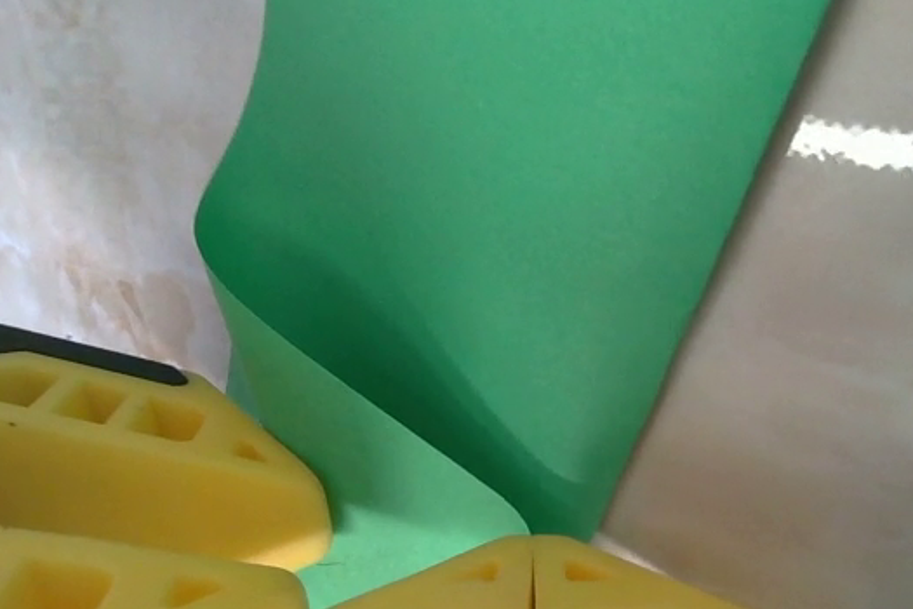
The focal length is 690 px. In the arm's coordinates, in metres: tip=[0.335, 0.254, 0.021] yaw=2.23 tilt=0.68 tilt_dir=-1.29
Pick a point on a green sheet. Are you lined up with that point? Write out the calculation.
Green sheet: pixel (468, 211)
Where the gripper would land if lowered vertically: (577, 537)
Gap right in the image ~ -0.018 m
Gap up in the image ~ 0.047 m
Image right, in the arm's axes = (cos(yaw), sin(yaw)) = (cos(2.23), sin(2.23)) = (-0.612, 0.790)
Image up, in the arm's axes = (-sin(yaw), cos(yaw)) = (-0.790, -0.612)
Move = gap right * image right + gap up * image up = -0.018 * (-0.612, 0.790) + 0.047 * (-0.790, -0.612) = (-0.026, -0.043) m
Target = tip + move = (0.335, 0.254) + (-0.026, -0.043) = (0.309, 0.211) m
Distance to move = sqrt((-0.026)**2 + (-0.043)**2) = 0.050 m
Lined up (within 0.02 m)? 0.050 >= 0.02, so no
